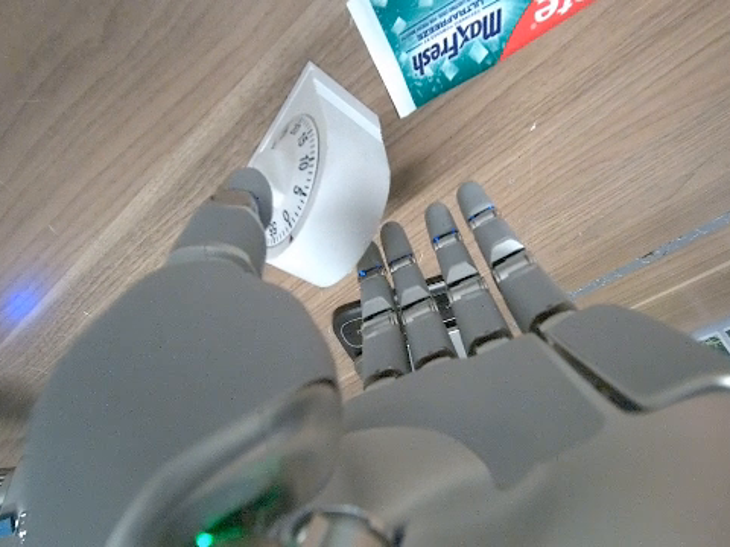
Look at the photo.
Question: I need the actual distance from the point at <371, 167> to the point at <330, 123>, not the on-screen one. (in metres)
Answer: 0.025 metres

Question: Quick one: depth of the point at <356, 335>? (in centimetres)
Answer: 34.0 centimetres

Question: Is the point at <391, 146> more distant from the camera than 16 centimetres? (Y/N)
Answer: Y

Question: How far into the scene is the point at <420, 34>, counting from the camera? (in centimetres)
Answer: 17.5 centimetres

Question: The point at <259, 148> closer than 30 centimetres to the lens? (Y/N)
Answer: Y

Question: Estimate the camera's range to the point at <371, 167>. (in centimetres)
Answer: 16.1 centimetres

